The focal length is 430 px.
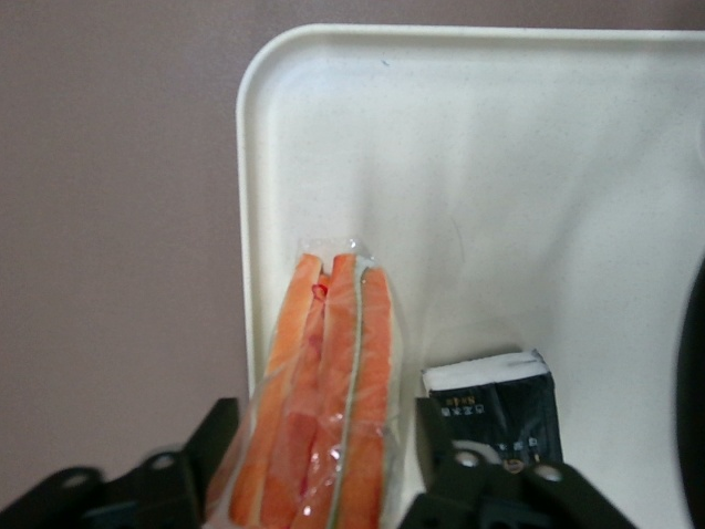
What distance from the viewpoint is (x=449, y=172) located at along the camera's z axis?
7.12 inches

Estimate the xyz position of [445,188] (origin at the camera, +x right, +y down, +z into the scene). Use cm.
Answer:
(4.0, -3.3, 18.3)

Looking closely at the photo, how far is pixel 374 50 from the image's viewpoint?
170 millimetres

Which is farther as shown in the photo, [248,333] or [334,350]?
[248,333]

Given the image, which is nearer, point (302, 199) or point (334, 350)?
point (334, 350)

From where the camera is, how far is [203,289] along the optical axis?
8.02 inches

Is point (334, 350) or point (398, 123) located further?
point (398, 123)

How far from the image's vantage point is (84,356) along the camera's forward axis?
21.7 centimetres

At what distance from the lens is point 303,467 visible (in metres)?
0.121

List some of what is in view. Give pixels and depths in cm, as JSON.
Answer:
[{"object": "tray", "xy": [496, 165], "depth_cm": 17.9}, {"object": "sandwich", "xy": [330, 386], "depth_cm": 14.2}]

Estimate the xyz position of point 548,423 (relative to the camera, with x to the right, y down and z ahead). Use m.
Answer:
(0.083, 0.068, 0.179)

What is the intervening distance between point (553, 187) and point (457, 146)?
45 millimetres

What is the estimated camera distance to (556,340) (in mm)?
199

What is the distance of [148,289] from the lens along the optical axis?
0.673 ft

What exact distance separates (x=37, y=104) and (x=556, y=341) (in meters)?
0.256

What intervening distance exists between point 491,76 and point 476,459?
0.143m

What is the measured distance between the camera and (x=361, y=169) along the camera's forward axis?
0.599ft

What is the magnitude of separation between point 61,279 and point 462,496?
0.679 ft
